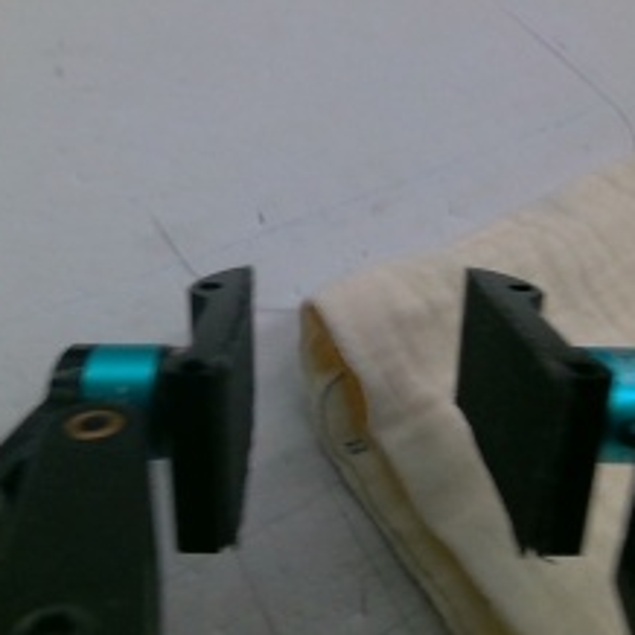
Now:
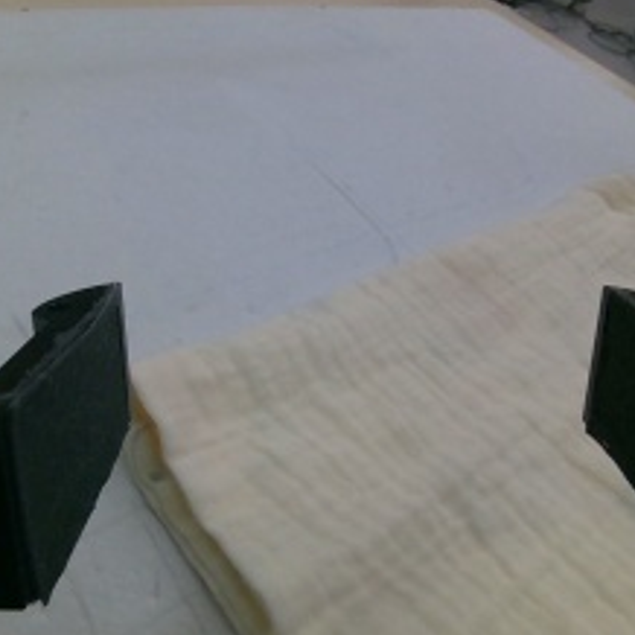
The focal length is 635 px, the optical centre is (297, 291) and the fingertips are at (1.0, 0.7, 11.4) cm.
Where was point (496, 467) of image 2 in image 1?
out of view
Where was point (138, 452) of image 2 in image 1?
[330, 413]
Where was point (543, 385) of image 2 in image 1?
out of view
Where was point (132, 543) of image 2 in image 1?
[327, 535]
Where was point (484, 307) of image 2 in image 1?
out of view
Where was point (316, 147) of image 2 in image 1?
out of view
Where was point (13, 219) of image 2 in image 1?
[145, 97]
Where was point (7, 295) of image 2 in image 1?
[145, 194]
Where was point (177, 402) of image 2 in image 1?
[382, 345]
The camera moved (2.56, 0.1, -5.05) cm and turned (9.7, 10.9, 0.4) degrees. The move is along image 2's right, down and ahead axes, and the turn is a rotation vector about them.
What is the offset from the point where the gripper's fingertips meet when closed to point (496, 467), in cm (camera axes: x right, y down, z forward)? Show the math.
In image 1: out of view, so can't triangulate
Depth by eye ≈ 19.4 cm
Right of the camera = (x - centre x) * depth / focal length = (496 - 297) * 19.4 / 635 = 6.1 cm
Down from the camera = (y - centre y) * depth / focal length = (467 - 291) * 19.4 / 635 = 5.4 cm
Offset = (right, down, depth) - fingertips = (6.1, 5.4, 19.4) - (1.0, 0.7, 11.4) = (5.1, 4.7, 8.0) cm
Between the fingers? no
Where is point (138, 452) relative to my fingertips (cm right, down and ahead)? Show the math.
In image 1: (330, 413)
Lens distortion: small
Corrected for the turn = (330, 413) rotated by (-9.7, -10.9, -0.4) degrees = (208, 531)
Parallax in y = 531 - 452 = 79 px
Pixels from centre = 531 - 291 = 240 px
Depth = (focal length * move down - pixels from centre * move ahead) / parallax = (635 * 0.1 - 240 * (-5.05)) / 79 = (63.5 - (-1212)) / 79 = 1275.5 / 79 = 16.1 cm
Right of the camera = (x - centre x) * depth / focal length = (138 - 297) * 16.1 / 635 = -4.0 cm
Down from the camera = (y - centre y) * depth / focal length = (452 - 291) * 16.1 / 635 = 4.1 cm
Offset = (right, down, depth) - fingertips = (-4.0, 4.1, 16.1) - (1.0, 0.7, 11.4) = (-5.0, 3.4, 4.7) cm
Between the fingers? no
